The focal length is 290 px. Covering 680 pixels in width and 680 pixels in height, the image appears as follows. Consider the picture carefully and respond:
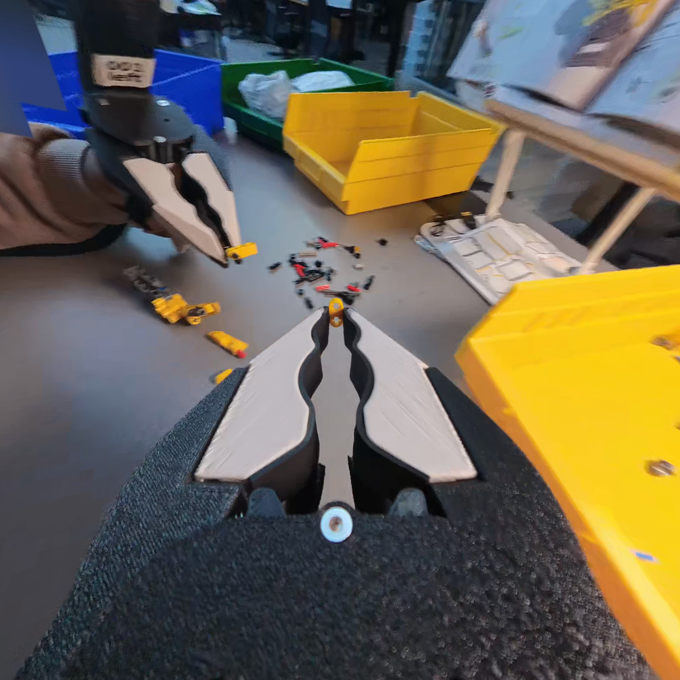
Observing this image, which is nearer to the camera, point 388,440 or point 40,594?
point 388,440

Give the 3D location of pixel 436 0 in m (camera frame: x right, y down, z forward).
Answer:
(1.329, -4.688, 3.944)

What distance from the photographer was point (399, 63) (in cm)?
455.0

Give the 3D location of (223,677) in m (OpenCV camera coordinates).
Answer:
(-0.015, 0.043, 0.037)

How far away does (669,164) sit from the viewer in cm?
20.4

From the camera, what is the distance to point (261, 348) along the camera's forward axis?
0.27m

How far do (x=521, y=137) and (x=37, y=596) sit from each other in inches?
21.64

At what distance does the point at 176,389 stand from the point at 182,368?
0.066 feet

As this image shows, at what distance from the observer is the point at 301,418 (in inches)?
3.03

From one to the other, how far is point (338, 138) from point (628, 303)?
51.2 centimetres

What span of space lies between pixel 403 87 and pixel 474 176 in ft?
16.27

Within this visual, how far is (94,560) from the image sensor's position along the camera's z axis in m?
0.05

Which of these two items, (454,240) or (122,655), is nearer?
(122,655)

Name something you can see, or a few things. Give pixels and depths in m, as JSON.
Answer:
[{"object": "yellow assembly", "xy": [184, 311], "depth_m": 0.265}, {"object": "yellow bar", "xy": [226, 343], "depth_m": 0.260}, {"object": "beam", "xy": [242, 251], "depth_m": 0.226}]

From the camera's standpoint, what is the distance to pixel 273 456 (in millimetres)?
67

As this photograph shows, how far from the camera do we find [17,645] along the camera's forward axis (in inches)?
5.52

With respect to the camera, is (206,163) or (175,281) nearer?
(206,163)

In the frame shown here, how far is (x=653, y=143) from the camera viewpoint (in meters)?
0.21
